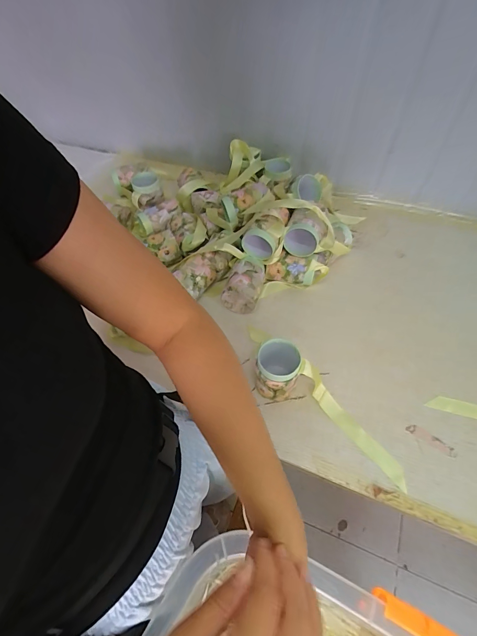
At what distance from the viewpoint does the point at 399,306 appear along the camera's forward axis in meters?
0.606

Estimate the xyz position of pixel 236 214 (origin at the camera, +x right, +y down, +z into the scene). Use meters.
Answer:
(-0.004, -0.217, 0.645)

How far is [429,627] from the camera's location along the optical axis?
29.3 cm

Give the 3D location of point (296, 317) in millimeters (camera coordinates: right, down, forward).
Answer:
(120, -2, 636)

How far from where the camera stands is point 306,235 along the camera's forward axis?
0.583 m

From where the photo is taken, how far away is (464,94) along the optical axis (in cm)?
66.3

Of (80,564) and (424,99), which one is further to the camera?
(424,99)

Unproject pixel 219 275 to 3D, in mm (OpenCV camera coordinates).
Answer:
(-40, -90, 655)

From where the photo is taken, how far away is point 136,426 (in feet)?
0.972

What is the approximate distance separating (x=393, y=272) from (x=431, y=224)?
0.634ft

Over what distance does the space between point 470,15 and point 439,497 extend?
75.7 centimetres

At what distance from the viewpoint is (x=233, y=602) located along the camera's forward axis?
0.177m

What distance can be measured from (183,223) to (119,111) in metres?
0.497

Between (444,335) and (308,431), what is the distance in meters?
0.308

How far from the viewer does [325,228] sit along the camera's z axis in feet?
2.020

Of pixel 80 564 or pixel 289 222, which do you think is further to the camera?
pixel 289 222

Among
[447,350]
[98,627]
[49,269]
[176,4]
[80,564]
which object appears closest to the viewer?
[49,269]

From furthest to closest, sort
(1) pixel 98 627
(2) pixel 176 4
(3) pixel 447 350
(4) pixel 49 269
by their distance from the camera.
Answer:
(2) pixel 176 4 → (3) pixel 447 350 → (1) pixel 98 627 → (4) pixel 49 269

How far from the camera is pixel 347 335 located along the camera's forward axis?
598 millimetres

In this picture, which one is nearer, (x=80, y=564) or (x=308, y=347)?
(x=80, y=564)

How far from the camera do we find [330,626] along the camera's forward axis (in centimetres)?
34.1

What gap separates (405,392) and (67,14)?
1.226 m

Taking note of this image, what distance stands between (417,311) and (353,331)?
12.8 centimetres
